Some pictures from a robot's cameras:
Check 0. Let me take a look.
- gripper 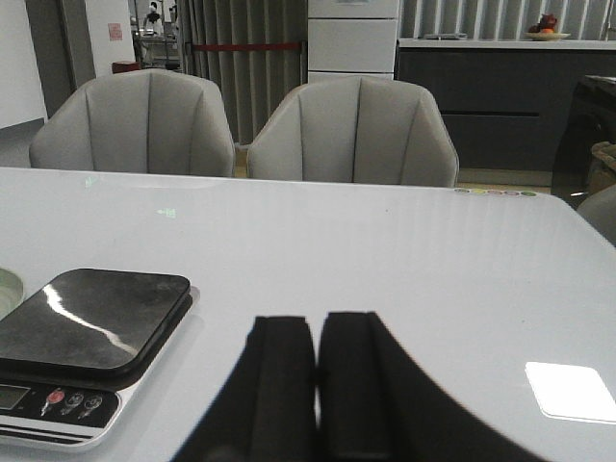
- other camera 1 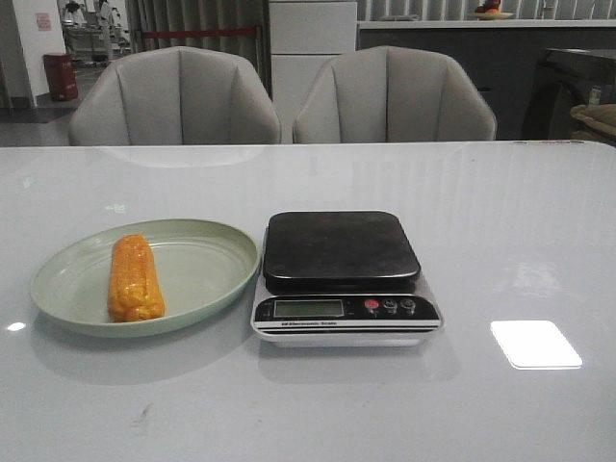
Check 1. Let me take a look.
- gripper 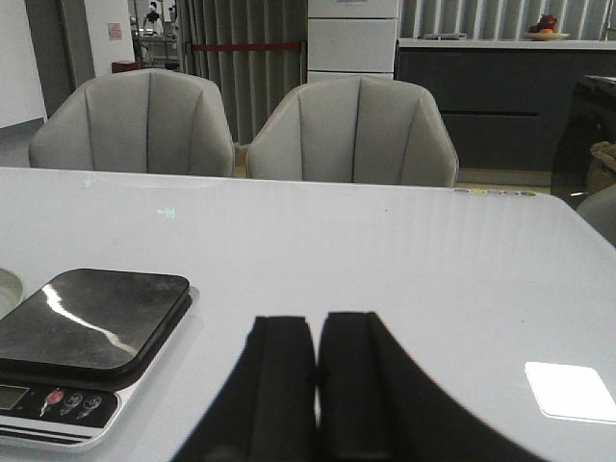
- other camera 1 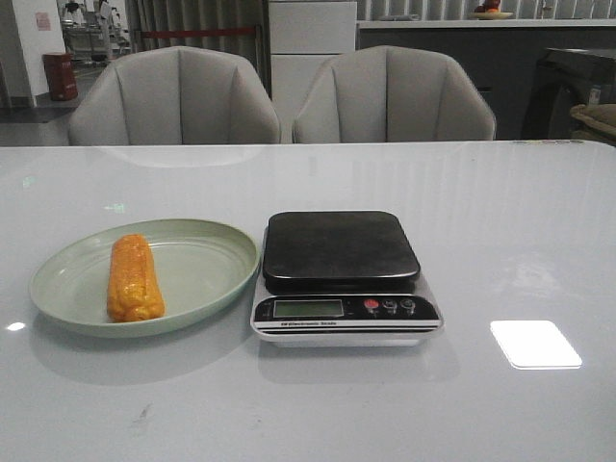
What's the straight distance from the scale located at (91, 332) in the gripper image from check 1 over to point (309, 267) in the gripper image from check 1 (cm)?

25.9

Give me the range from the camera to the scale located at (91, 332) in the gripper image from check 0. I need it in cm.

38.7

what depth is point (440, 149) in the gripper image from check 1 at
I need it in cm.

101.5

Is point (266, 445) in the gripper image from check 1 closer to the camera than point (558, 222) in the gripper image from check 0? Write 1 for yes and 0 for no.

1

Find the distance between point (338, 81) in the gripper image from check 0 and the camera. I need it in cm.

117.6

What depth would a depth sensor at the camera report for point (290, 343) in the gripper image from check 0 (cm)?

10.7

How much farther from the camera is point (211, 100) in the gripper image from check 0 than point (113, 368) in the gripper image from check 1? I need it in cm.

81.7

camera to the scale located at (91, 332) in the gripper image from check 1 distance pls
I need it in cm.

38.6

